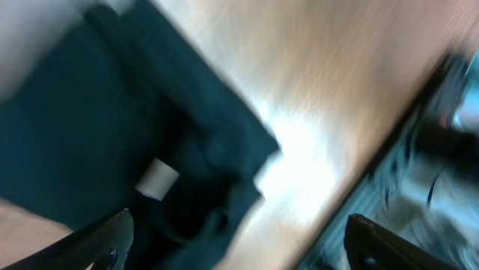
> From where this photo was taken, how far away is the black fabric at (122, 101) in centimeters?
It's roughly 23.0 centimetres from the lens.
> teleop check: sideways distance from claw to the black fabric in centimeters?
From here, 11.2 centimetres to the left.
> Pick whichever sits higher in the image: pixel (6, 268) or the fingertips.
The fingertips are higher in the image.
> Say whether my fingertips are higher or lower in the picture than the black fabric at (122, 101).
In the picture, the fingertips appear lower than the black fabric at (122, 101).
